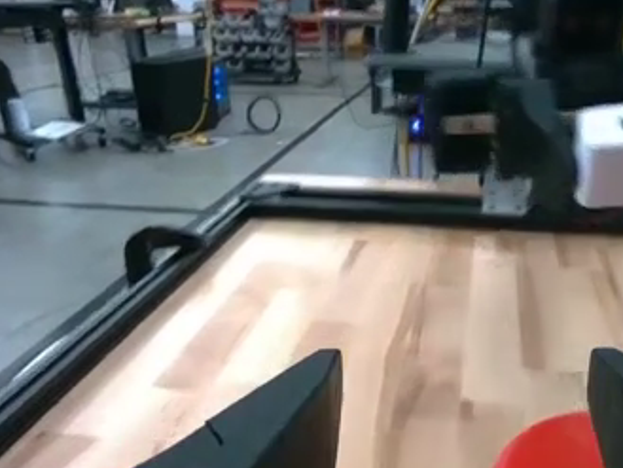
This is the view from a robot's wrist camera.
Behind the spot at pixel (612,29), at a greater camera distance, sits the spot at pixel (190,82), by 3.92 m.
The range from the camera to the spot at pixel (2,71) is 3.93 m.
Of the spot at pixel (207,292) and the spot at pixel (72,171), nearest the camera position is the spot at pixel (207,292).
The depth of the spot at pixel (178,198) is 3.34 m.
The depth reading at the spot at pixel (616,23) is 0.34 m.
